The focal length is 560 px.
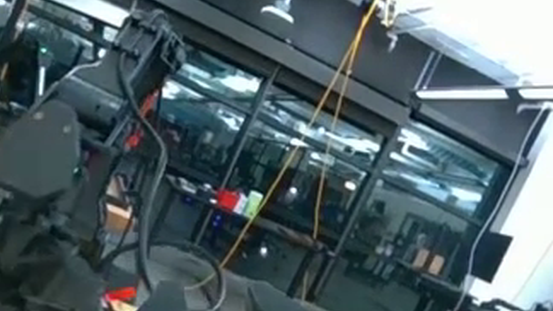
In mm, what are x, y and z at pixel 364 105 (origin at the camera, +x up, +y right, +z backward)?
(401, 691, -4821)

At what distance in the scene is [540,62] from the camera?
4.50m

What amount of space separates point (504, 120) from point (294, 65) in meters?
1.89

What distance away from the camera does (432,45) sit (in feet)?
15.92

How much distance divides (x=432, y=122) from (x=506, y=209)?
38.19 inches

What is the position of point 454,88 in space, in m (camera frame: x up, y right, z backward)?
(0.544, 1.443, -5.021)

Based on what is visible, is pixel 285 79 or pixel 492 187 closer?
pixel 285 79

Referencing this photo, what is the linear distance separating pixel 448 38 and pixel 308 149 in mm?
1363

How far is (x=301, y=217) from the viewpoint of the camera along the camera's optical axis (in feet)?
15.26

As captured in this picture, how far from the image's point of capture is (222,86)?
446.8cm

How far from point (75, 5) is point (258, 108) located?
5.287ft

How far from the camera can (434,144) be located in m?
5.02

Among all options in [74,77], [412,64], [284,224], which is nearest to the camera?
[74,77]

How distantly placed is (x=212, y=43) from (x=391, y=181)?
6.173 ft

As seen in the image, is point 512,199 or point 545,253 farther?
point 512,199

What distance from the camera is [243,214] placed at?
13.802ft

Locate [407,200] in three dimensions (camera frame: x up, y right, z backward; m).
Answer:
(-0.392, 1.070, -4.932)

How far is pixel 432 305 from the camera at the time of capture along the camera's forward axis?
390.4cm

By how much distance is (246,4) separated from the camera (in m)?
4.53

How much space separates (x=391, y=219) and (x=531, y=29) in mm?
1707

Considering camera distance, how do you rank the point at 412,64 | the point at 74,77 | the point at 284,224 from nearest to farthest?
the point at 74,77 < the point at 284,224 < the point at 412,64

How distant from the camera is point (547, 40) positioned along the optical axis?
426.1cm
